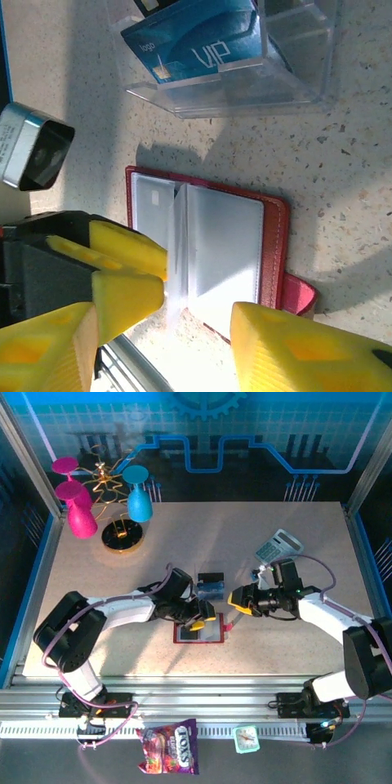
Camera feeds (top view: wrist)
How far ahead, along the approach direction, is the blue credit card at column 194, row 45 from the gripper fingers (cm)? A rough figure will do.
10
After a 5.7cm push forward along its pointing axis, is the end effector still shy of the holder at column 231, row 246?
Yes
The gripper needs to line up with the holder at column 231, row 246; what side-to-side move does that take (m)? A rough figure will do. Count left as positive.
-0.04
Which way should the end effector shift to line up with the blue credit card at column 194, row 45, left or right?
right
